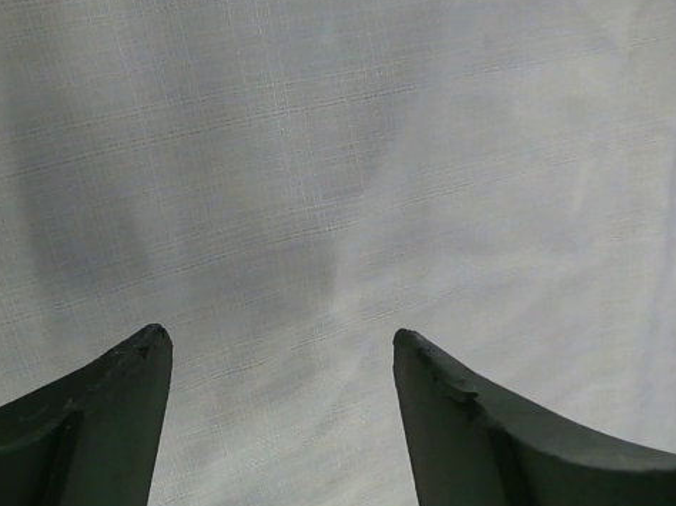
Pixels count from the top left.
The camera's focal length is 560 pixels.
Q: What's the depth to pixel [334, 386] (centimeters)? Return JSON.
A: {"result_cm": 19.4}
Q: What's the depth of pixel [96, 46] in this frame (centimeters)? Return JSON.
A: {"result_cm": 13.8}
Q: Where along the depth axis is pixel [255, 44], counting from the camera (centimeters)? Return JSON.
A: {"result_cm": 15.6}
